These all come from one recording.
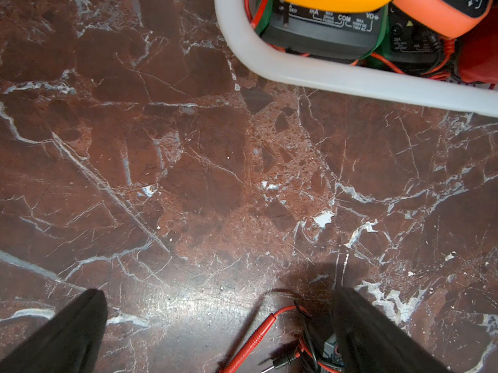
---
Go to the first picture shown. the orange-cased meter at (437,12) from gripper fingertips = 221 mm.
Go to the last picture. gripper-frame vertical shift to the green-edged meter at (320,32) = 91 mm up.
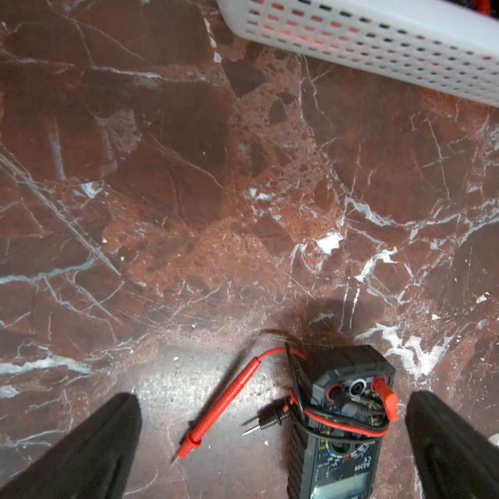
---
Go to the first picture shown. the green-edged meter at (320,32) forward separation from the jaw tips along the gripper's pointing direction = 94 mm.
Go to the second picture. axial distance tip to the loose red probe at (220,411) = 67 mm.
